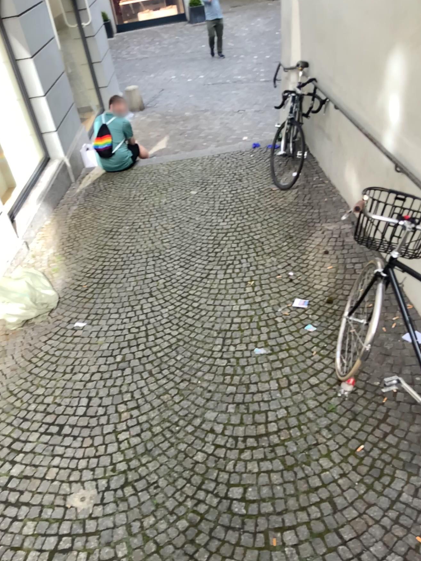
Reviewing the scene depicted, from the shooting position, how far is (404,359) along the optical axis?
288cm

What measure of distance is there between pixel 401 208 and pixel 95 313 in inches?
88.1

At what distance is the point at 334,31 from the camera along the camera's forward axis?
4.16 meters

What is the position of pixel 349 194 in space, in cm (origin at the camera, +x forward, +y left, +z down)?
(437, -120, -75)

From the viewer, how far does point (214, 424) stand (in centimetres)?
271

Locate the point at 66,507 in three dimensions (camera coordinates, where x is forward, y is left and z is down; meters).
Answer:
(2.40, 0.68, 1.08)

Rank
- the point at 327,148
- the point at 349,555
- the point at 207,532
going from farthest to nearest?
1. the point at 327,148
2. the point at 207,532
3. the point at 349,555

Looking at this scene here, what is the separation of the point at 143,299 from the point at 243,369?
115 cm

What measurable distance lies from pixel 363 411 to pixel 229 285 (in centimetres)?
156

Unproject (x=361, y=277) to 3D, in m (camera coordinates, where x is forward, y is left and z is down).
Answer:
(3.61, -1.07, -0.02)

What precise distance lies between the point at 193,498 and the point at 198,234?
2703 mm

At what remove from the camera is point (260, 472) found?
7.93 feet

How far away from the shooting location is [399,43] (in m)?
2.82

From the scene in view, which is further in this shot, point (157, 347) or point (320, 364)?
point (157, 347)

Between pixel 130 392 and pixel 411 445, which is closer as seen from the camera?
pixel 411 445

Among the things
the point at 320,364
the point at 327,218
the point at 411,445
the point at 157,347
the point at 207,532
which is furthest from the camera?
the point at 327,218

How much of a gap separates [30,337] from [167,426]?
1395 millimetres

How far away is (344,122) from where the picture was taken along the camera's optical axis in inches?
166

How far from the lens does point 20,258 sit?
4.50 metres

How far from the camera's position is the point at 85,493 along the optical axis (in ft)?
8.04

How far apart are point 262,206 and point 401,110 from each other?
214 cm

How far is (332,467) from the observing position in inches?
93.2

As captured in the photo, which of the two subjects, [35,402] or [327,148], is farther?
[327,148]
